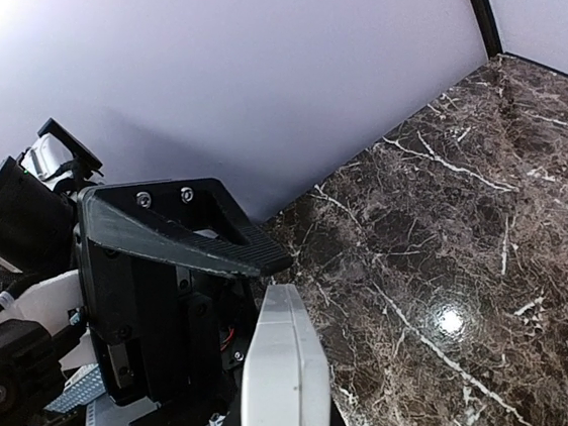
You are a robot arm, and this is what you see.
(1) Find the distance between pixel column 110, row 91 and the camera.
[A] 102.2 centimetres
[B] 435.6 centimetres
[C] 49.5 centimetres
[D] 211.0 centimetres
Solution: C
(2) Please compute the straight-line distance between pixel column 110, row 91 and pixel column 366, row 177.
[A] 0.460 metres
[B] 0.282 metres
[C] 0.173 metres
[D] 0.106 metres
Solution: A
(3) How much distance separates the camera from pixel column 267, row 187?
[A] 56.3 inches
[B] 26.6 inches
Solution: B
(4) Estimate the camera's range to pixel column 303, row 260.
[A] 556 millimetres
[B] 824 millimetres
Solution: A
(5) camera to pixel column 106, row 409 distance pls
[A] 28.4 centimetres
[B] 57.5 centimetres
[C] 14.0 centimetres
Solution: B
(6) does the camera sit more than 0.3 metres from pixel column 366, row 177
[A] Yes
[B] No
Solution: A
